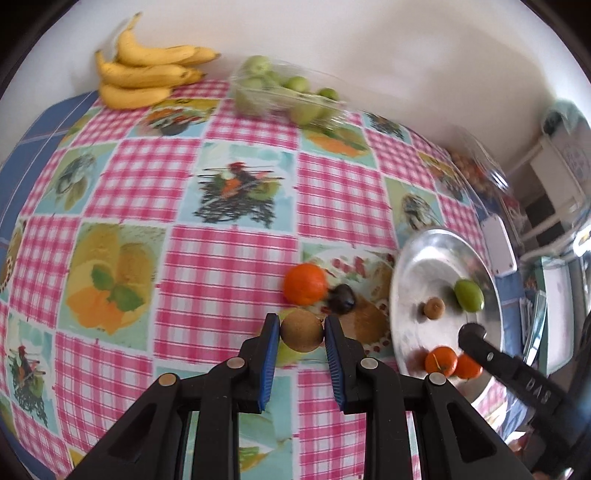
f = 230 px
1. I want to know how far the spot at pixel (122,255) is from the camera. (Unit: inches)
Estimated at 6.7 inches.
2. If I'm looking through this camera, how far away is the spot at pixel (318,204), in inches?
Approximately 10.0 inches.
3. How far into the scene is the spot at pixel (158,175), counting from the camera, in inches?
Estimated at 8.6 inches.
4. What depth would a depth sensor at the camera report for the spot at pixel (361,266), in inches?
Maybe 9.1 inches.
